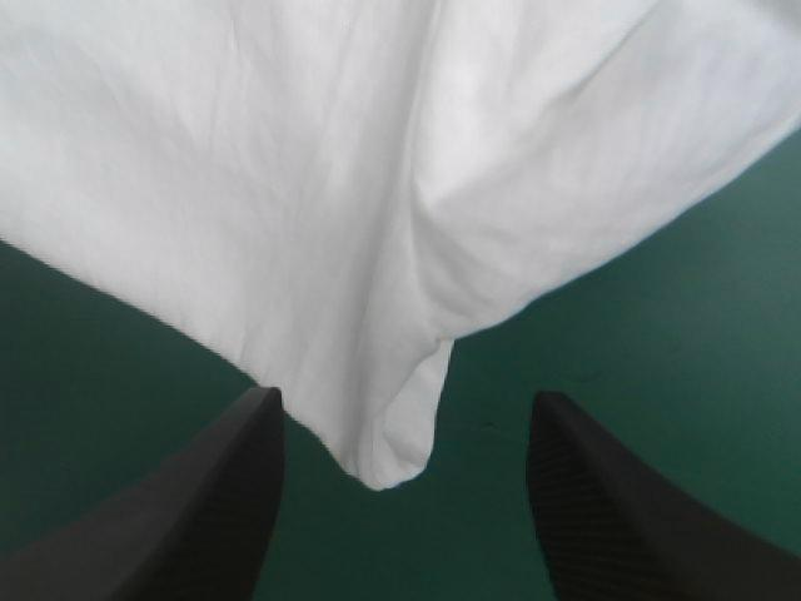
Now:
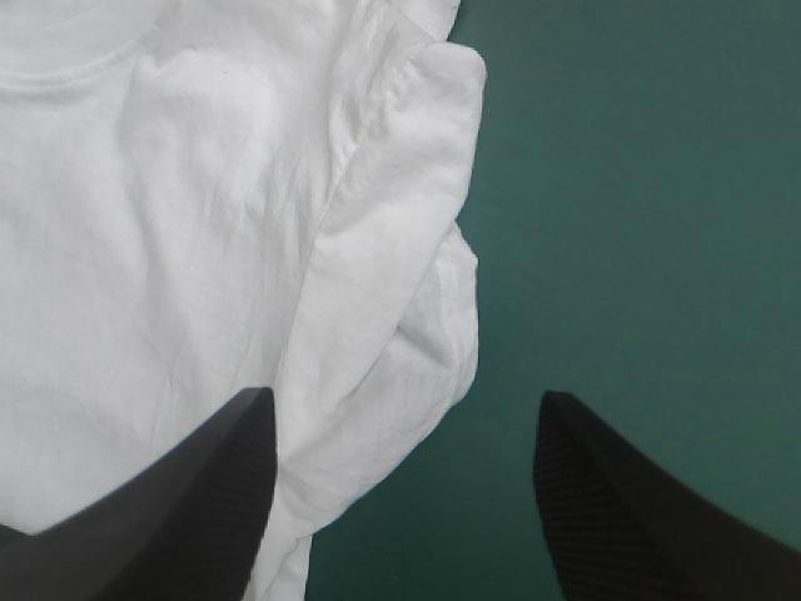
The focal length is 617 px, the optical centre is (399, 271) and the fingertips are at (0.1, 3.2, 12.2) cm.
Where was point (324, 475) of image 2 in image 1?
[503, 241]
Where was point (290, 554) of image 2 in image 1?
[426, 357]
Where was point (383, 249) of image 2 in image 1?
out of view
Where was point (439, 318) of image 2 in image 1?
out of view
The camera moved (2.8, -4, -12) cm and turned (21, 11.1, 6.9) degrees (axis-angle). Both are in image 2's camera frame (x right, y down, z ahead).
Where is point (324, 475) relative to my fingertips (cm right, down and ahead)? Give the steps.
Same point in image 1: (503, 241)
Lens distortion: small
Without the rotation = (503, 241) rotated by (-21, -11.1, -6.9) degrees = (393, 467)
Disparity in x = 393 - 324 = 69 px
Pixels from centre = 393 - 399 = -6 px
Depth = (focal length * move right - pixels from centre * move ahead) / disparity = (617 * 2.8 - (-6) * (-12)) / 69 = (1727.6 - 72) / 69 = 1655.6 / 69 = 24.0 cm
Right of the camera = (x - centre x) * depth / focal length = (324 - 399) * 24.0 / 617 = -2.9 cm
Down from the camera = (y - centre y) * depth / focal length = (475 - 271) * 24.0 / 617 = 7.9 cm
Offset = (right, down, depth) - fingertips = (-2.9, 7.9, 24.0) - (0.1, 3.2, 12.2) = (-3.0, 4.7, 11.8) cm
Is that point where the fingertips would close? no
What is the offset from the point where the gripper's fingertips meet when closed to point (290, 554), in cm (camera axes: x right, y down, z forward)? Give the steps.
Same point in image 1: (426, 357)
Lens distortion: small
Without the rotation = (426, 357) rotated by (-21, -11.1, -6.9) degrees = (327, 618)
Disparity in y = 618 - 554 = 64 px
Pixels from centre = 618 - 271 = 347 px
Depth = (focal length * move down - pixels from centre * move ahead) / disparity = (617 * (-4) - 347 * (-12)) / 64 = (-2468 - (-4164)) / 64 = 1696 / 64 = 26.5 cm
Right of the camera = (x - centre x) * depth / focal length = (290 - 399) * 26.5 / 617 = -4.7 cm
Down from the camera = (y - centre y) * depth / focal length = (554 - 271) * 26.5 / 617 = 12.2 cm
Offset = (right, down, depth) - fingertips = (-4.7, 12.2, 26.5) - (0.1, 3.2, 12.2) = (-4.8, 9.0, 14.3) cm
Is that point where the fingertips would close? no
